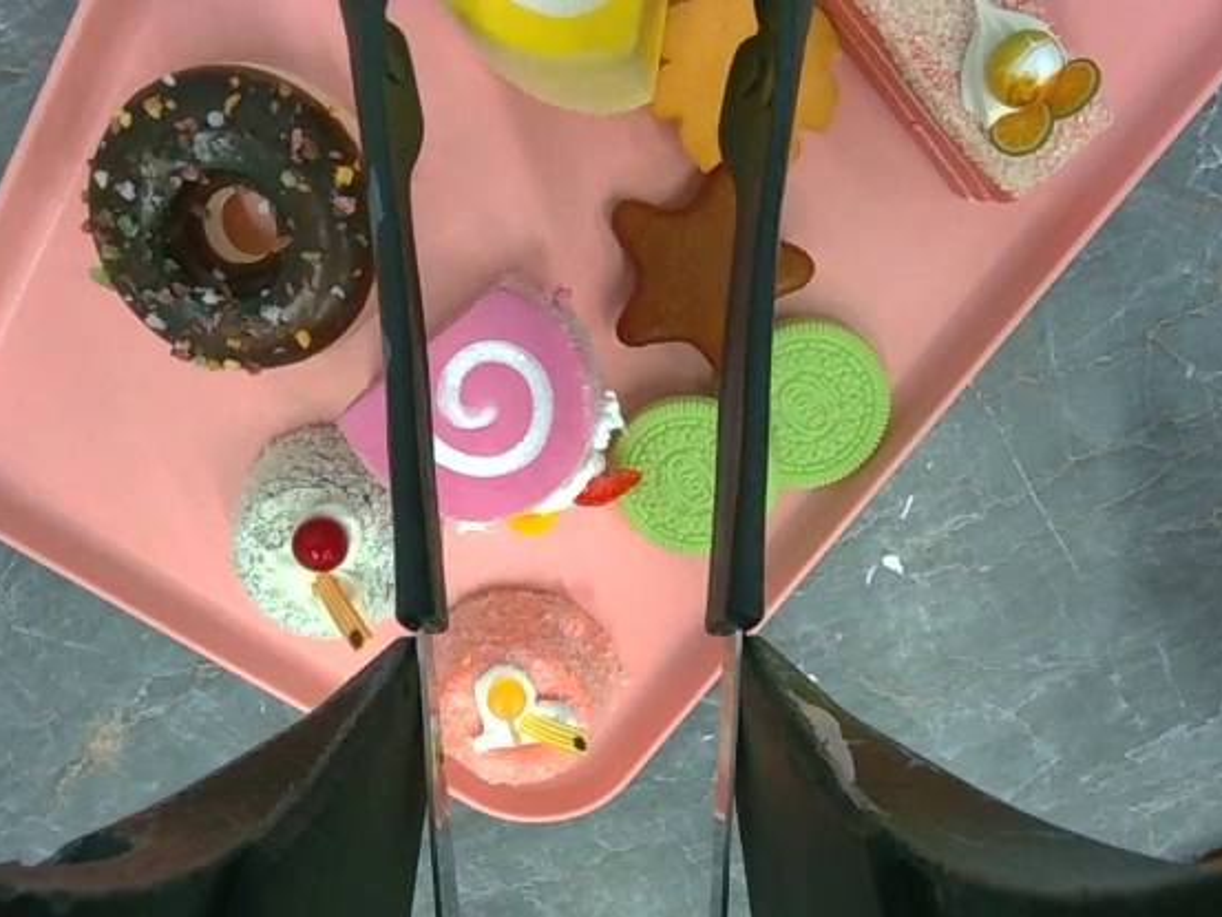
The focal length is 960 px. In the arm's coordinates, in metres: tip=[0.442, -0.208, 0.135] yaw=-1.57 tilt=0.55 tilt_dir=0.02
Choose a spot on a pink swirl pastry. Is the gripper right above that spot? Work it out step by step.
Pink swirl pastry: at (527, 418)
Where the gripper would land: (588, 489)
Error right in the image ≈ -0.014 m
Error up in the image ≈ 0.020 m
Image right, in the arm's axes = (cos(yaw), sin(yaw)) = (cos(-1.57), sin(-1.57)) = (0.001, -1.000)
Image up, in the arm's axes = (-sin(yaw), cos(yaw)) = (1.000, 0.001)
Move = error right × image right + error up × image up = -0.014 × (0.001, -1.000) + 0.020 × (1.000, 0.001) = (0.020, 0.014) m
Goal = tip + move = (0.442, -0.208) + (0.020, 0.014) = (0.462, -0.194) m
Distance to move = √(0.020² + 0.014²) = 0.024 m
Lined up (within 0.02 m)? 0.024 ≥ 0.02, so no
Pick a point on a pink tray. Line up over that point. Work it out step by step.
Pink tray: at (91, 443)
Where the gripper would land: (588, 489)
Error right in the image ≈ -0.135 m
Error up in the image ≈ 0.007 m
Image right, in the arm's axes = (cos(yaw), sin(yaw)) = (cos(-1.57), sin(-1.57)) = (0.001, -1.000)
Image up, in the arm's axes = (-sin(yaw), cos(yaw)) = (1.000, 0.001)
Move = error right × image right + error up × image up = -0.135 × (0.001, -1.000) + 0.007 × (1.000, 0.001) = (0.007, 0.135) m
Goal = tip + move = (0.442, -0.208) + (0.007, 0.135) = (0.449, -0.073) m
Distance to move = √(0.007² + 0.135²) = 0.135 m
Lined up before moving (within 0.02 m)? 0.135 ≥ 0.02, so no
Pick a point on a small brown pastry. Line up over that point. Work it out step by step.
Small brown pastry: at (677, 241)
Where the gripper would land: (588, 489)
Error right in the image ≈ 0.022 m
Error up in the image ≈ 0.058 m
Image right, in the arm's axes = (cos(yaw), sin(yaw)) = (cos(-1.57), sin(-1.57)) = (0.001, -1.000)
Image up, in the arm's axes = (-sin(yaw), cos(yaw)) = (1.000, 0.001)
Move = error right × image right + error up × image up = 0.022 × (0.001, -1.000) + 0.058 × (1.000, 0.001) = (0.058, -0.022) m
Goal = tip + move = (0.442, -0.208) + (0.058, -0.022) = (0.500, -0.230) m
Distance to move = √(0.058² + (-0.022)²) = 0.062 m
Lined up before moving (within 0.02 m)? 0.062 ≥ 0.02, so no
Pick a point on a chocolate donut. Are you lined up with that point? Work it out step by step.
Chocolate donut: at (222, 133)
Where the gripper would land: (588, 489)
Error right in the image ≈ -0.077 m
Error up in the image ≈ 0.082 m
Image right, in the arm's axes = (cos(yaw), sin(yaw)) = (cos(-1.57), sin(-1.57)) = (0.001, -1.000)
Image up, in the arm's axes = (-sin(yaw), cos(yaw)) = (1.000, 0.001)
Move = error right × image right + error up × image up = -0.077 × (0.001, -1.000) + 0.082 × (1.000, 0.001) = (0.082, 0.077) m
Goal = tip + move = (0.442, -0.208) + (0.082, 0.077) = (0.524, -0.131) m
Distance to move = √(0.082² + 0.077²) = 0.112 m
Lined up (within 0.02 m)? 0.112 ≥ 0.02, so no
